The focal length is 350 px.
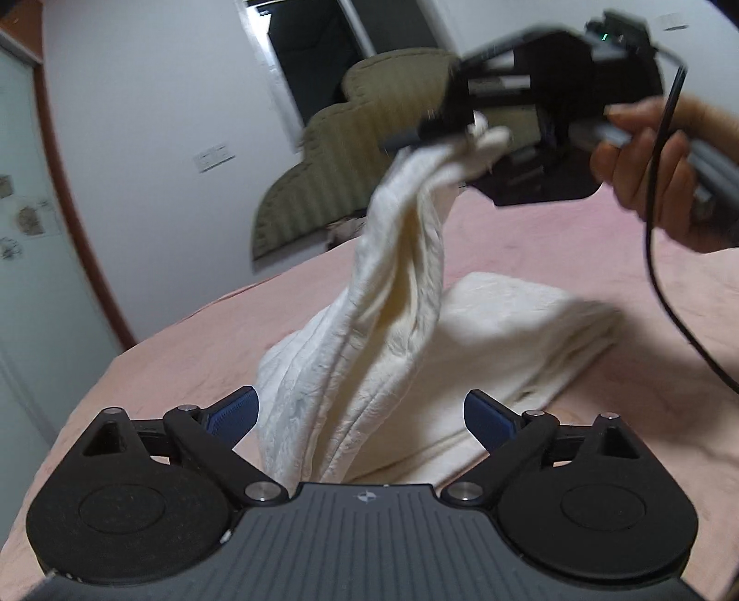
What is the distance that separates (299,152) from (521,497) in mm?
1738

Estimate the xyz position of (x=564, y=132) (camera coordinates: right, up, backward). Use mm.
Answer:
(134, 120, -179)

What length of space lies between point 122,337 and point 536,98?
1.755m

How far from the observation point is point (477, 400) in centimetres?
12.1

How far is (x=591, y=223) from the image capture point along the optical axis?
40.2 centimetres

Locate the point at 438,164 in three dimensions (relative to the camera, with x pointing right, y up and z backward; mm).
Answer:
(43, 87, -188)

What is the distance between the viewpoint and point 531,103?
0.172 metres

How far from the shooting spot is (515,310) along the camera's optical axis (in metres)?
0.258

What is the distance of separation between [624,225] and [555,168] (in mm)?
267

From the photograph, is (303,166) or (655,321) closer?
(655,321)

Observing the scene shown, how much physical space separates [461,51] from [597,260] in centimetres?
212.9

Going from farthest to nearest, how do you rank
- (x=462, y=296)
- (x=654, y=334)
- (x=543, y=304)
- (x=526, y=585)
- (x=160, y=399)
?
(x=160, y=399)
(x=462, y=296)
(x=543, y=304)
(x=654, y=334)
(x=526, y=585)

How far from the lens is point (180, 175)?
1367mm

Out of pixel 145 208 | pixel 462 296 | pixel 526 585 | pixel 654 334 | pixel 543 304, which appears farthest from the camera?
pixel 145 208

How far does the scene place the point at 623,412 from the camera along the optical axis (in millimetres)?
153

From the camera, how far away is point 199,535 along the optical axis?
0.149 feet

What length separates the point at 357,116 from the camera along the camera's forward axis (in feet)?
5.075

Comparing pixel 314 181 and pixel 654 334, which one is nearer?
pixel 654 334

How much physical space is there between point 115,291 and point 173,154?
723 millimetres

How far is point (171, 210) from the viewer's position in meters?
1.386

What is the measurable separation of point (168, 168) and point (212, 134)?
0.874ft

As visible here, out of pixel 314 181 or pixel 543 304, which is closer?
pixel 543 304

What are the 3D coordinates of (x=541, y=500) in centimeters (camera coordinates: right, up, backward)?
(3.5, -3.7, -5.3)
